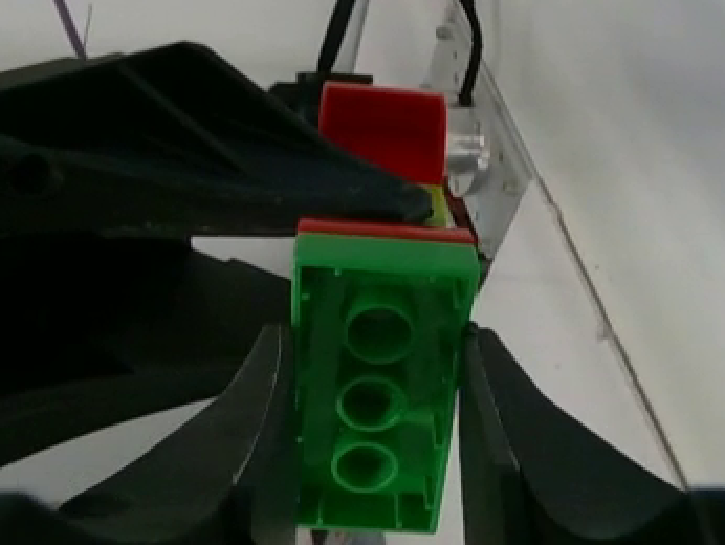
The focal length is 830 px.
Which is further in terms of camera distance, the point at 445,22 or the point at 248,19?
the point at 248,19

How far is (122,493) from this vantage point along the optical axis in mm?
77

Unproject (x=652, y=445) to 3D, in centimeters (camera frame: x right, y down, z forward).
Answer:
(15.0, 8.9, 42.5)

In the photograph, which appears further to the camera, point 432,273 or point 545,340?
point 545,340

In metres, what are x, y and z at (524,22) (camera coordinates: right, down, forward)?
(0.111, -0.170, 0.547)

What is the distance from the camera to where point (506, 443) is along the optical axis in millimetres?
90

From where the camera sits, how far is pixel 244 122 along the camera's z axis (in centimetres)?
20.0

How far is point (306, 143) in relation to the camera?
0.19 metres

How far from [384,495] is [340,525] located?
0.01m

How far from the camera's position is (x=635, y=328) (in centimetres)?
44.0

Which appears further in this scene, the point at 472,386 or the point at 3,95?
the point at 3,95

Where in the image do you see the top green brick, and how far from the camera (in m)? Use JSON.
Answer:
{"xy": [382, 443], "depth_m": 0.156}

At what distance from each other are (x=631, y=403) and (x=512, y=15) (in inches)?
11.11

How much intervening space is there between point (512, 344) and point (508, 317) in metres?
0.02

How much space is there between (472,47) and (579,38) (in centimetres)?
14.1

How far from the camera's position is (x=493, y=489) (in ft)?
0.28

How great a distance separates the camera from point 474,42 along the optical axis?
0.58m

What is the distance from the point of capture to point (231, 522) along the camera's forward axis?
7.0cm
